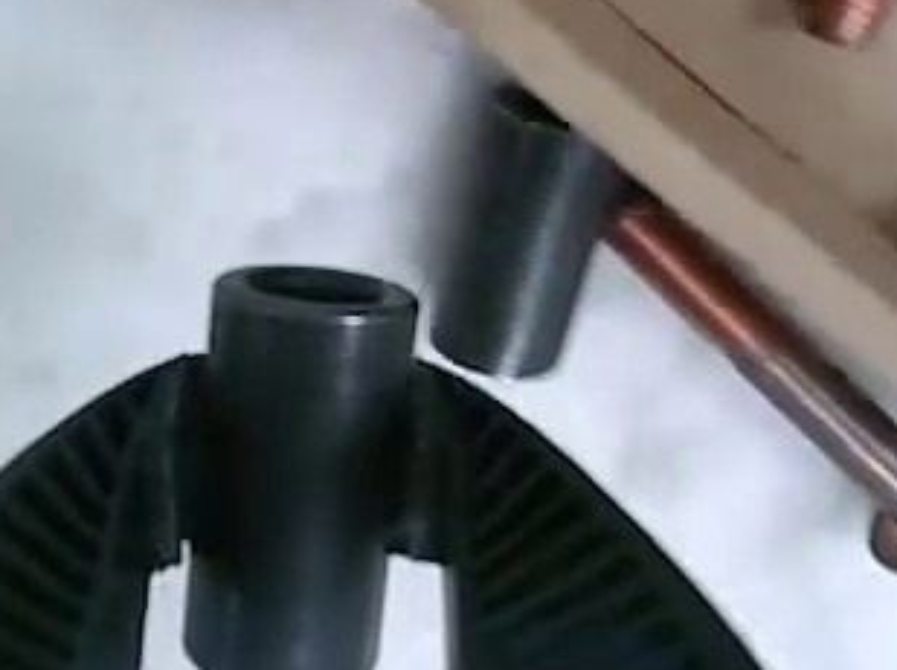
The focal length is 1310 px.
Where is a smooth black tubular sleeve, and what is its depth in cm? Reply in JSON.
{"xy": [309, 375], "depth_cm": 11.8}
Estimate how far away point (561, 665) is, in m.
0.093
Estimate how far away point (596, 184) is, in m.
0.158
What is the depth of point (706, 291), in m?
0.167
